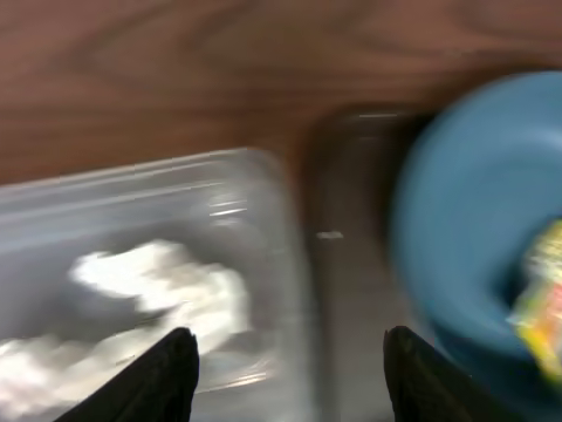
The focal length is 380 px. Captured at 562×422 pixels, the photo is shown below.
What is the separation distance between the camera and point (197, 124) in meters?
0.28

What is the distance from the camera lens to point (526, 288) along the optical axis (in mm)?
251

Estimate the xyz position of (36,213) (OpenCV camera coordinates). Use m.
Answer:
(-0.170, 0.002, 0.265)

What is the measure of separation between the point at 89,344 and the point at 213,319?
0.09m

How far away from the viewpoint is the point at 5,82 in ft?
0.93

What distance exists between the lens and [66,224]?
0.26m

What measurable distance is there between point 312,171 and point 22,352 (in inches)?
8.17

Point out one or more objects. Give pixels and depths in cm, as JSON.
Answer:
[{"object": "dark blue plate", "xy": [472, 199], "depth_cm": 25.8}]

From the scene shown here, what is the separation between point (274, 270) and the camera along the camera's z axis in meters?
0.26

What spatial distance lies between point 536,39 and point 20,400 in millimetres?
426

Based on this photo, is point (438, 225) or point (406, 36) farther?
point (406, 36)

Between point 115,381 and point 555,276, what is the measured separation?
0.26 meters

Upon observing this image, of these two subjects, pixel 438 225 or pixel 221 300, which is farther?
pixel 438 225

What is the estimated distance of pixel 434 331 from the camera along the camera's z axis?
0.24 metres

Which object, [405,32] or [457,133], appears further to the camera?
[405,32]

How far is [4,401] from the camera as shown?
0.23m

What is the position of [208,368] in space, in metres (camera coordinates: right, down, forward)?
(-0.047, 0.103, 0.248)

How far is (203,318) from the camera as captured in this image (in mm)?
221
